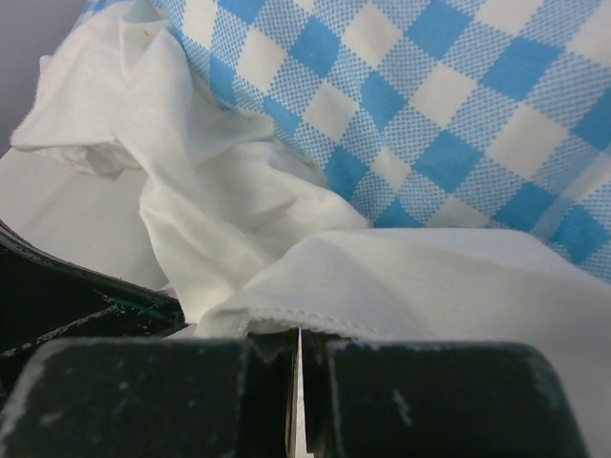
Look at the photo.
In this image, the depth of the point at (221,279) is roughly 3.3 in.
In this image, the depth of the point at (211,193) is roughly 3.4 in.
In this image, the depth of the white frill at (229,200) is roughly 3.4 in.
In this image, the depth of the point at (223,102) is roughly 3.7 in.
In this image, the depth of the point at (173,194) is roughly 3.1 in.
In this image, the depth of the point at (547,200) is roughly 2.8 in.
